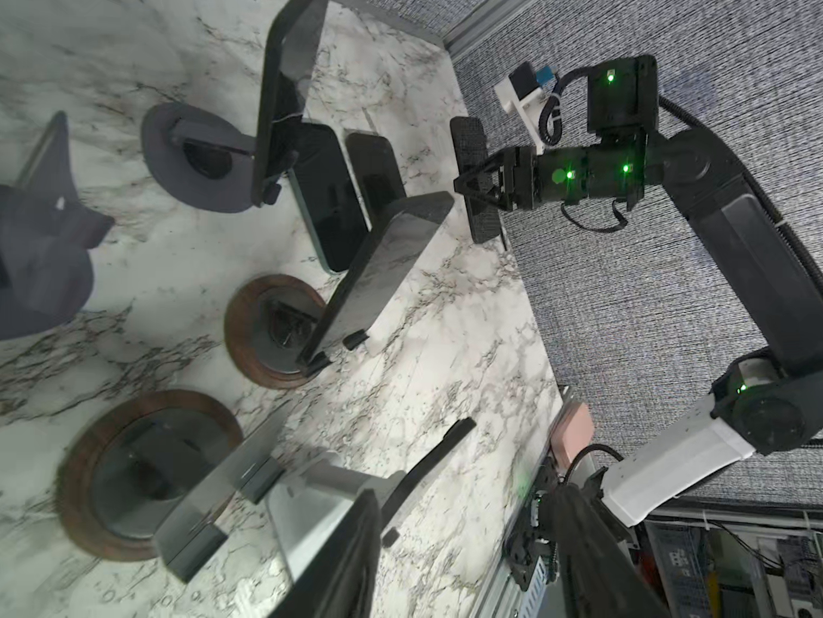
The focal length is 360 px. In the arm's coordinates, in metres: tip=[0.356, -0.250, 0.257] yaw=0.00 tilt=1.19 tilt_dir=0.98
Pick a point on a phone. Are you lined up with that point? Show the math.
Phone: at (323, 185)
Where the gripper would land, going straight down: (210, 496)
Offset right in the picture ≈ 0.071 m
Offset up in the picture ≈ 0.262 m
Picture right, in the arm's axes = (cos(yaw), sin(yaw)) = (cos(0.00), sin(0.00)) = (1.000, 0.000)
Picture up, in the arm's axes = (-sin(yaw), cos(yaw)) = (0.000, 1.000)
Move = offset right * picture right + offset up * picture up = 0.071 * (1.000, 0.000) + 0.262 * (0.000, 1.000) = (0.071, 0.262) m
New position = tip + move = (0.356, -0.250) + (0.071, 0.262) = (0.427, 0.012) m
Distance to move = sqrt(0.071^2 + 0.262^2) = 0.271 m
Lined up (within 0.02 m)? 0.271 >= 0.02, so no
